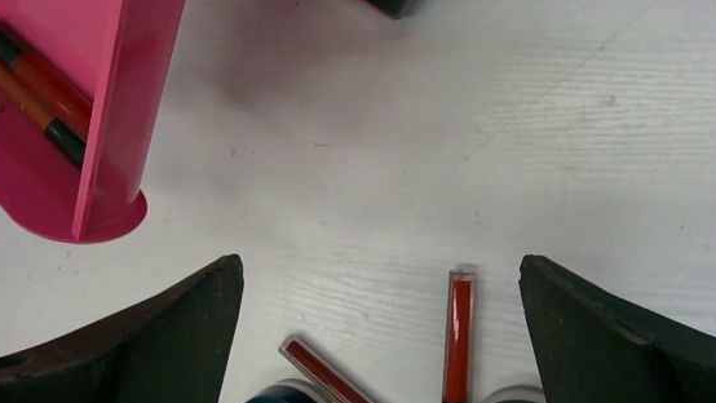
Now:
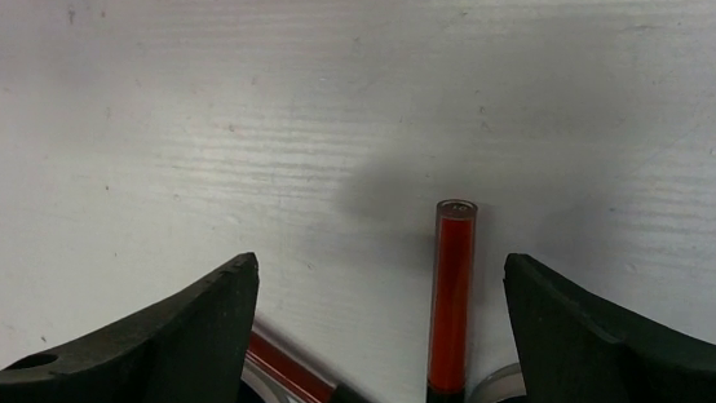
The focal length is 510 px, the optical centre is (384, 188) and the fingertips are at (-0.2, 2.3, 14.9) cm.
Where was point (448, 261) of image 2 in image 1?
[457, 308]
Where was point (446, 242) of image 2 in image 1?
[455, 295]
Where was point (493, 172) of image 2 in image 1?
[485, 252]
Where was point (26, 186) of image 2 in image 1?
[180, 259]
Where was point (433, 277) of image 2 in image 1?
[447, 320]
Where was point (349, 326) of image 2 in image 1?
[390, 361]
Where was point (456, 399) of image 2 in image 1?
out of view
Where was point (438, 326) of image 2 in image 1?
[449, 355]
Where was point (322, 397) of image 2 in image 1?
out of view
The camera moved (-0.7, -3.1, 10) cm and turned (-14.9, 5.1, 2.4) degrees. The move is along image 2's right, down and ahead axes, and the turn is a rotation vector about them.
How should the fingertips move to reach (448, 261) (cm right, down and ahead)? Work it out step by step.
In image 1: (457, 308)
Lens distortion: small
Without the rotation = (457, 308) rotated by (14.9, -5.1, -2.4) degrees = (412, 171)
Disparity in y = 171 - 261 = -90 px
Pixels from centre = 171 - 188 = -17 px
Depth = (focal length * move down - pixels from centre * move ahead) / disparity = (510 * (-3.1) - (-17) * 10) / (-90) = (-1581 - (-170)) / (-90) = -1411 / (-90) = 15.7 cm
Right of the camera = (x - centre x) * depth / focal length = (448 - 384) * 15.7 / 510 = 2.0 cm
Down from the camera = (y - centre y) * depth / focal length = (261 - 188) * 15.7 / 510 = 2.2 cm
Offset = (right, down, depth) - fingertips = (2.0, 2.2, 15.7) - (-0.2, 2.3, 14.9) = (2.2, -0.1, 0.8) cm
Is that point where the fingertips would close? maybe
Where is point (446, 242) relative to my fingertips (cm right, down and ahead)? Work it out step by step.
In image 1: (455, 295)
Lens distortion: small
Without the rotation = (455, 295) rotated by (14.9, -5.1, -2.4) degrees = (410, 158)
Disparity in y = 158 - 242 = -84 px
Pixels from centre = 158 - 188 = -30 px
Depth = (focal length * move down - pixels from centre * move ahead) / disparity = (510 * (-3.1) - (-30) * 10) / (-84) = (-1581 - (-300)) / (-84) = -1281 / (-84) = 15.2 cm
Right of the camera = (x - centre x) * depth / focal length = (446 - 384) * 15.2 / 510 = 1.8 cm
Down from the camera = (y - centre y) * depth / focal length = (242 - 188) * 15.2 / 510 = 1.6 cm
Offset = (right, down, depth) - fingertips = (1.8, 1.6, 15.2) - (-0.2, 2.3, 14.9) = (2.0, -0.7, 0.3) cm
Is that point where the fingertips would close? maybe
